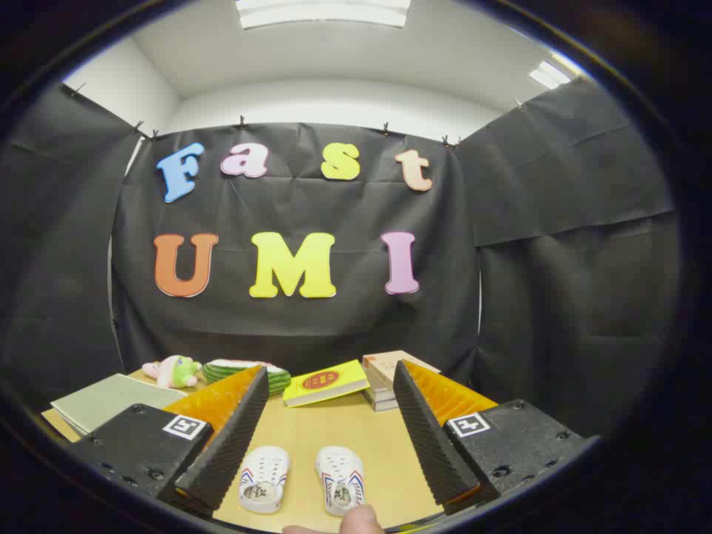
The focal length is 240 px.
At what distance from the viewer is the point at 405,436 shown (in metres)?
0.45

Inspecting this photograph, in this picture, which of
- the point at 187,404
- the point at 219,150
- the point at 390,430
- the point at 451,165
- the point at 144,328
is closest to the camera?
the point at 187,404

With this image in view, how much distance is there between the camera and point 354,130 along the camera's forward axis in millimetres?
1036

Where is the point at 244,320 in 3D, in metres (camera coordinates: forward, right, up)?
(0.870, -0.447, -0.252)

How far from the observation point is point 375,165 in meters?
1.05

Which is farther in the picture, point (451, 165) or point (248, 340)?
point (451, 165)

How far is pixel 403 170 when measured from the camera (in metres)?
1.05

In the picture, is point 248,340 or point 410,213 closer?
point 248,340

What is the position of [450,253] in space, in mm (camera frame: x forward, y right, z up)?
(1044, 439, 73)

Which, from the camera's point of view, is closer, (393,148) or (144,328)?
(144,328)

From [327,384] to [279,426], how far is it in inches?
8.50

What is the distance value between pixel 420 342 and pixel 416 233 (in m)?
0.56

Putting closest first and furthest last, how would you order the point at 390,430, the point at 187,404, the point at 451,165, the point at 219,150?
the point at 187,404, the point at 390,430, the point at 219,150, the point at 451,165

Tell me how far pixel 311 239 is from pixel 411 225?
1.447 feet

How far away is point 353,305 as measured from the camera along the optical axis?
964 mm

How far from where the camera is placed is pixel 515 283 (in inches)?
33.46

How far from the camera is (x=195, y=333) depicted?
0.80 meters

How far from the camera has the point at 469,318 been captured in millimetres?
1023

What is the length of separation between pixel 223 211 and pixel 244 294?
42.2 cm

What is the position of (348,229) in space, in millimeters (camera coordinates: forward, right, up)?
(1003, -28, 182)

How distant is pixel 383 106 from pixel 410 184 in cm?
67.2

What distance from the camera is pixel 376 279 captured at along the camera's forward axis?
3.255 ft

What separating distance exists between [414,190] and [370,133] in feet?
1.38
